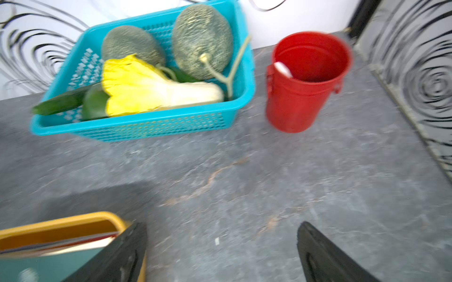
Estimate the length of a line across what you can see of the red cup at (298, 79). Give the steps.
Physical size ≈ 9.2 cm
Opposite edges: (267, 66), (331, 93)
Size in pixels = √((331 - 267)² + (93 - 66)²) = 69 px
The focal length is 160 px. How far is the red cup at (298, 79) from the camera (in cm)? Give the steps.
Distance from the camera = focal length · physical size / size in pixels = 160 · 9.2 / 69 = 21.3 cm
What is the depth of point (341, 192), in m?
0.239
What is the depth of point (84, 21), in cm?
35.4
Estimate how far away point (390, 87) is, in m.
0.347
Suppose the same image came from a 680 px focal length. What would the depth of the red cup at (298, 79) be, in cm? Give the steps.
Distance from the camera = focal length · physical size / size in pixels = 680 · 9.2 / 69 = 90.7 cm
